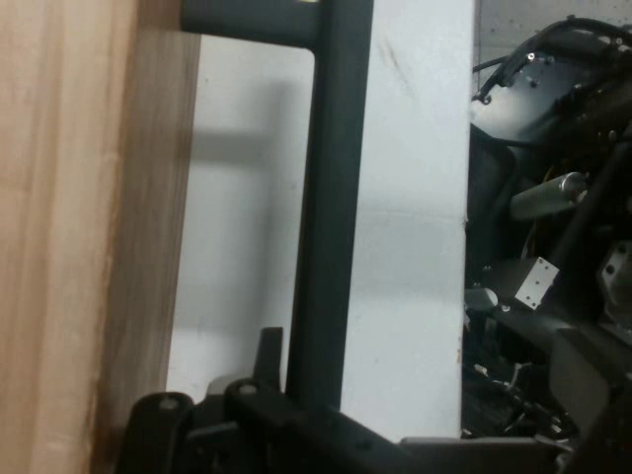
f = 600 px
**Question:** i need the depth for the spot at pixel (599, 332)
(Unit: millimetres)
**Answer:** about 564 millimetres

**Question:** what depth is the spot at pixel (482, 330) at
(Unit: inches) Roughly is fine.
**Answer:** about 24 inches

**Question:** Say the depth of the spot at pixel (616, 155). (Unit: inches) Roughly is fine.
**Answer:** about 23 inches

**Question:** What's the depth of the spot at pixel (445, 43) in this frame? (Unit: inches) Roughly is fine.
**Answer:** about 10 inches

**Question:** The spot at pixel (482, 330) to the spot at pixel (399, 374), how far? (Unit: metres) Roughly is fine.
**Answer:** about 0.39 metres

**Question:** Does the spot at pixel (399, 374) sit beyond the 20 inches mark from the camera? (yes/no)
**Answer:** no

